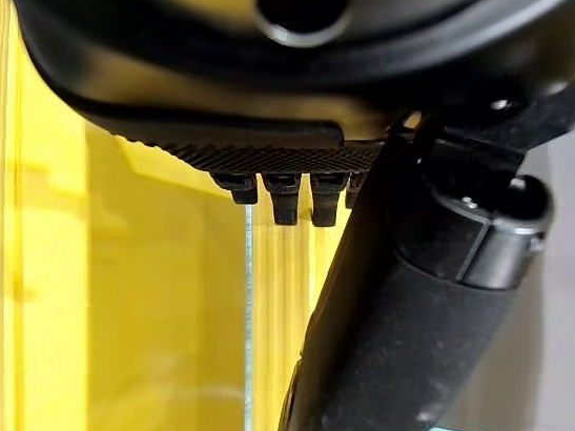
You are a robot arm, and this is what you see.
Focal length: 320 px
Range to the point at <60, 113>? (in centimeters) Round it.
Answer: 40 cm
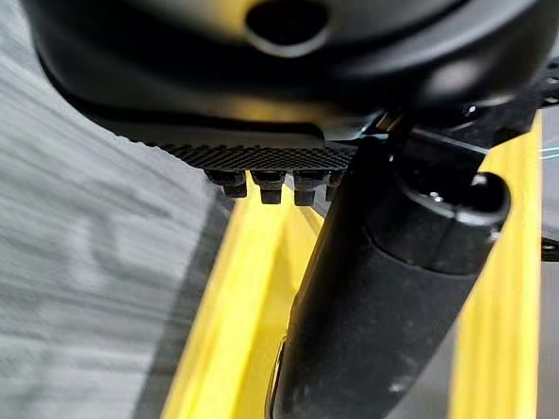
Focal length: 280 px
Range to the point at <111, 86>? (in centimeters) Round it.
Answer: 5 cm
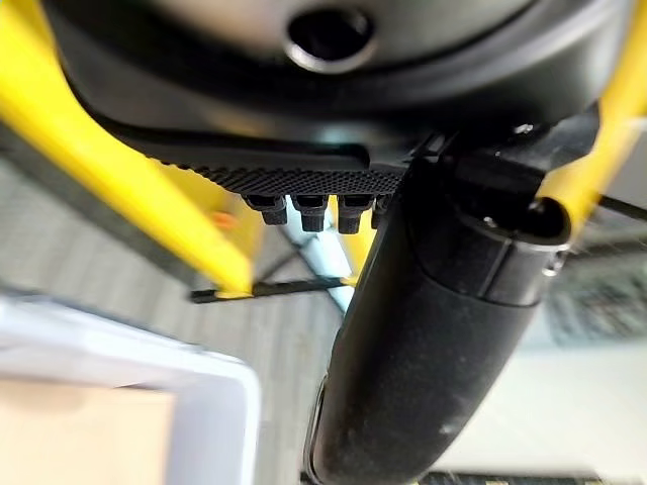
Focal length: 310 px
Range to the point at <310, 124>? (in centimeters) Round it.
Answer: 6 cm
